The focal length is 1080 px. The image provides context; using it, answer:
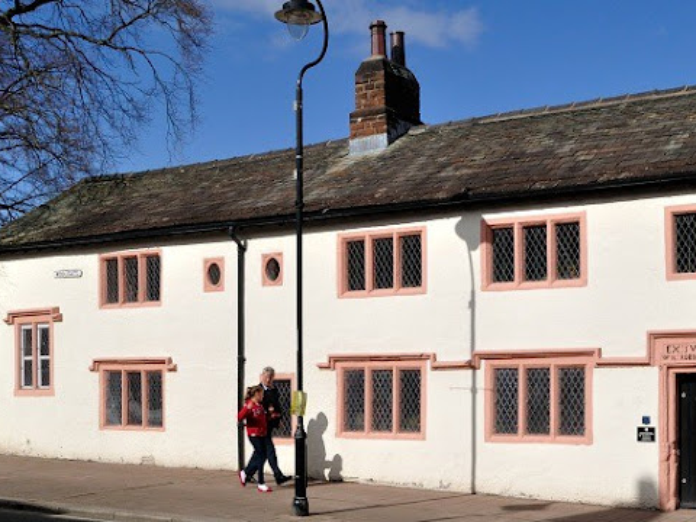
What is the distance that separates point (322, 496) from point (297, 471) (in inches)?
83.8

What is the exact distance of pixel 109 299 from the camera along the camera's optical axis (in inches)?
828

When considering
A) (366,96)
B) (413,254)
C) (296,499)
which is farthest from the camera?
(366,96)

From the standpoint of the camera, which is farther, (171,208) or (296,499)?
(171,208)

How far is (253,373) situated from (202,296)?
178cm

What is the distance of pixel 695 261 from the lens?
1444cm

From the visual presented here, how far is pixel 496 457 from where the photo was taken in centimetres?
1585

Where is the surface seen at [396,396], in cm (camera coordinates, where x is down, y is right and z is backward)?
(213, 76, -1703)

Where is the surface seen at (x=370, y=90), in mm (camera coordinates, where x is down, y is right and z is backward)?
(-3266, 432, -20767)

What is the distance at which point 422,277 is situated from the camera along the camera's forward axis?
666 inches

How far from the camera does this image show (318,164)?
68.6ft

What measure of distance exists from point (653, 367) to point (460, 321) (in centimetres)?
313

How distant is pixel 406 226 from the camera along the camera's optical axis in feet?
56.1

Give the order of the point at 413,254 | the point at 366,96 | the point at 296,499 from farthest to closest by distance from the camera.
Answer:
the point at 366,96, the point at 413,254, the point at 296,499

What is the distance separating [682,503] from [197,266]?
371 inches

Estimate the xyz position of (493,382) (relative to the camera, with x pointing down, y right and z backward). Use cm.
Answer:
(181, 217, -1608)

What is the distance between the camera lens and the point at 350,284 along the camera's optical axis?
17.8 meters

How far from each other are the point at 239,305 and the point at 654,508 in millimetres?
7947

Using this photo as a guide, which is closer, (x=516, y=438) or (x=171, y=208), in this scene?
(x=516, y=438)

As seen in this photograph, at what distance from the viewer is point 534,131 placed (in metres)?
18.3

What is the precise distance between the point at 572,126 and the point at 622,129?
1.18 m

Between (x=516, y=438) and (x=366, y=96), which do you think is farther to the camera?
(x=366, y=96)

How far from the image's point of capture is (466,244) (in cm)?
1645
